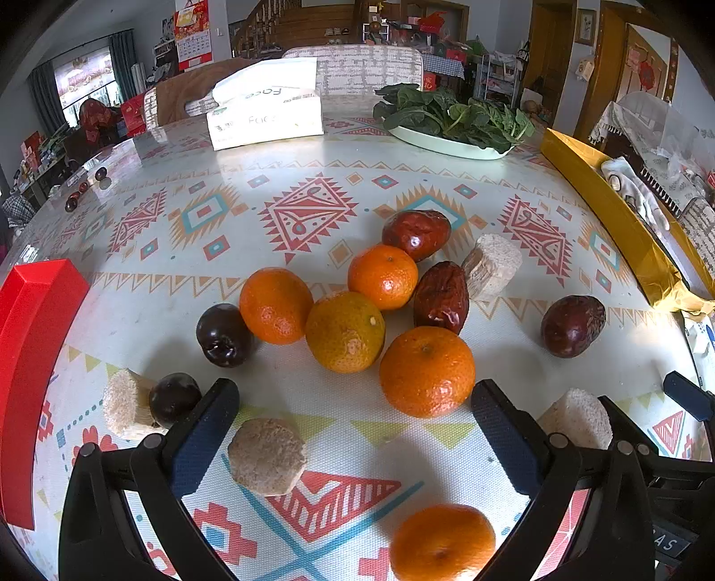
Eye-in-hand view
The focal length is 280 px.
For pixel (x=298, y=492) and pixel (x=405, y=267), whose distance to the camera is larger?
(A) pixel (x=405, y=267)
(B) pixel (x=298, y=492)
(A)
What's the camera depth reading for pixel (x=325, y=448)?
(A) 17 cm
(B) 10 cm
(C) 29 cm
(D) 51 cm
(B)
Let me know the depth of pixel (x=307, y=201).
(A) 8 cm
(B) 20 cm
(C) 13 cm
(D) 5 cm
(B)
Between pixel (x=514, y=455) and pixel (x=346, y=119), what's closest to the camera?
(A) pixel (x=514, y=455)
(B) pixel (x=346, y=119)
(A)
